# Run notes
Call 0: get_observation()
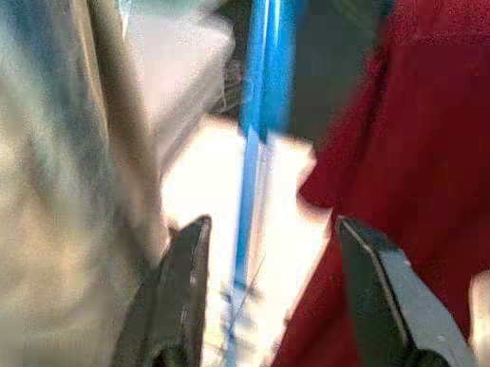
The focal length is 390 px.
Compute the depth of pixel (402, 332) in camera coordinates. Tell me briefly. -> Estimated at 2.8 inches.
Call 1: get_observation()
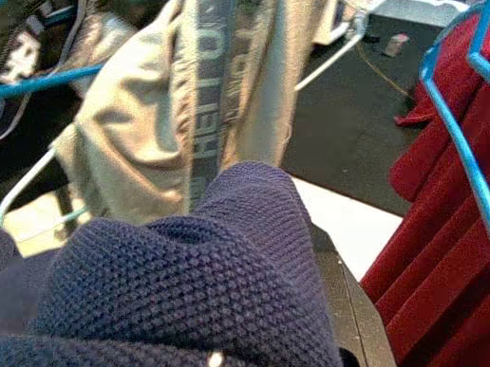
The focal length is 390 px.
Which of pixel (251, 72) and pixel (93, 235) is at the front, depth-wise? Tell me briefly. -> Pixel (93, 235), I think.
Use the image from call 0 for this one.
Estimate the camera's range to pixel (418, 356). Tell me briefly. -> Close to 2.7 inches.
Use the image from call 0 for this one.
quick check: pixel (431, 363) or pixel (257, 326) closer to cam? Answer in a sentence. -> Pixel (431, 363) is closer.
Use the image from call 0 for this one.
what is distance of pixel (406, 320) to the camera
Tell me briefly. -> Around 2.8 inches.
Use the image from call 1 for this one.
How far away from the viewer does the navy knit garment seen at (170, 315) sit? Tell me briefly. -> 2.2 inches or so.
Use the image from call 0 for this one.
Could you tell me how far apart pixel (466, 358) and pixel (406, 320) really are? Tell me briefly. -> Estimated: 0.4 inches.
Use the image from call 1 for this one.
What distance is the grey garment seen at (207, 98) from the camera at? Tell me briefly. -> Approximately 10.4 inches.
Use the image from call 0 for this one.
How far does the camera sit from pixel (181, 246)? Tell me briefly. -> Maybe 3.2 inches.
